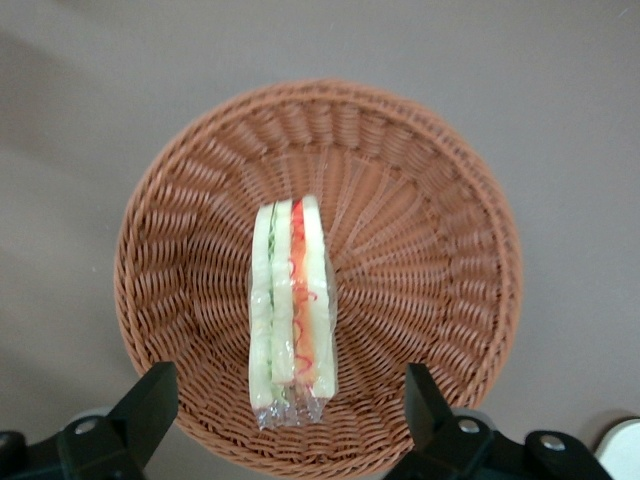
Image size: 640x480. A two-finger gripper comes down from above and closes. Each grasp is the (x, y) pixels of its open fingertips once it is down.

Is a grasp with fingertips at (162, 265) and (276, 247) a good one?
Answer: No

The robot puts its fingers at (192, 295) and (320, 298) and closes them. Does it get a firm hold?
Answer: No

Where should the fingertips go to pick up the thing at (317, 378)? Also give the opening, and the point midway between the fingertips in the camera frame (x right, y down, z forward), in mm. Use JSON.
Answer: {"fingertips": [[234, 305], [348, 290]], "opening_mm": 73, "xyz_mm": [-20, 33, 246]}

